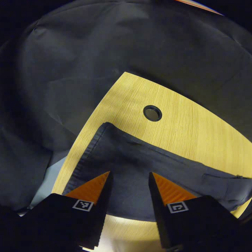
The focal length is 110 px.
the light wooden table @ column 189, row 129 depth value	0.302 metres
depth difference (the point at column 116, row 88 farther than the point at column 181, row 144)	0.052 metres
est. distance the point at column 214, row 100 to the light wooden table @ column 189, row 129	0.174 metres
the point at column 170, row 94 distance from lens	0.359 metres
camera proximity the point at column 93, row 129 vs the point at column 214, row 100	the point at column 93, row 129
depth of the point at column 178, row 110	0.331 metres
